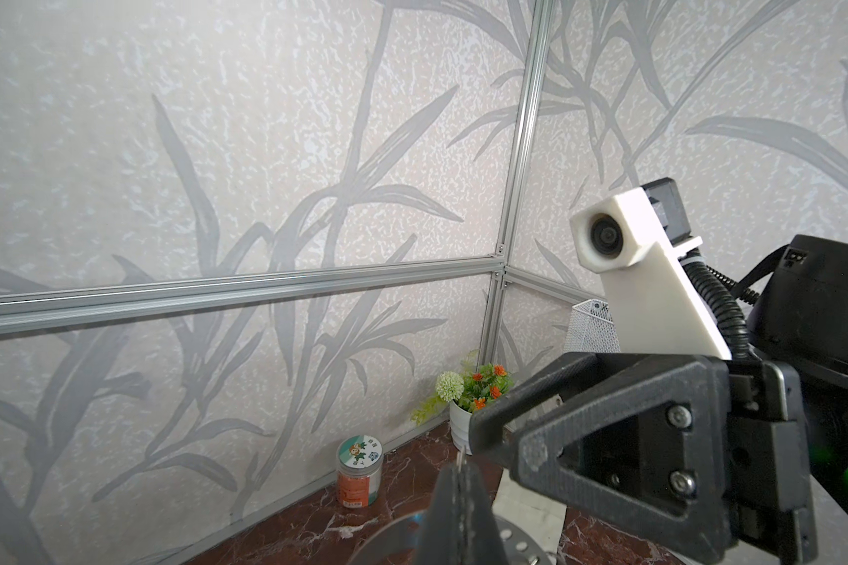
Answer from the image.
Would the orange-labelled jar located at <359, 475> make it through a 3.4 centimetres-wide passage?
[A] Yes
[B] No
B

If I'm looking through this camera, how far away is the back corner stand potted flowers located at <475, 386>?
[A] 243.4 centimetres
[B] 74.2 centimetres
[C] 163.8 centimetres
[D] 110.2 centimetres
B

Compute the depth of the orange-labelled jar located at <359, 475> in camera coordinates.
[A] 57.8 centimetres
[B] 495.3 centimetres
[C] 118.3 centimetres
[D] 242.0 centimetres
A

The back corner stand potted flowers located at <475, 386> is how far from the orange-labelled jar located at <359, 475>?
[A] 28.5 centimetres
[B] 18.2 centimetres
A

